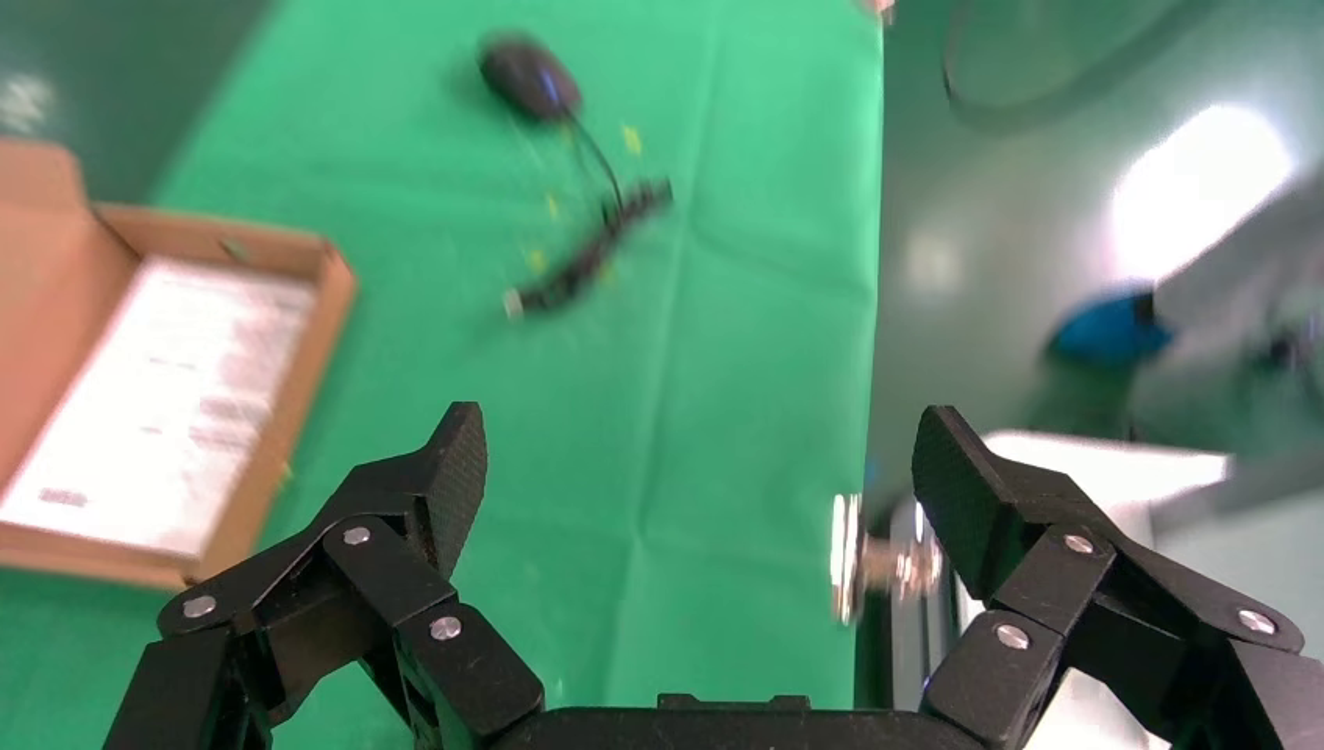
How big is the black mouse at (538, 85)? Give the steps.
True span ≈ 9.7 cm
Edges: (487, 44), (573, 112)
Apparent span = sqrt((573 - 487)^2 + (112 - 44)^2) = 110 px
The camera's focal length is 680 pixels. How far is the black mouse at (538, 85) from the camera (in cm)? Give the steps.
Distance = focal length * true span / apparent span = 680 * 9.7 / 110 = 60.0 cm
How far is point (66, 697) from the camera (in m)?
0.389
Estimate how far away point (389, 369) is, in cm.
48.6
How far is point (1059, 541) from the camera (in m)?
0.104
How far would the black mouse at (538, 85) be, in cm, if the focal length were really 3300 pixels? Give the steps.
Distance = focal length * true span / apparent span = 3300 * 9.7 / 110 = 291.0 cm
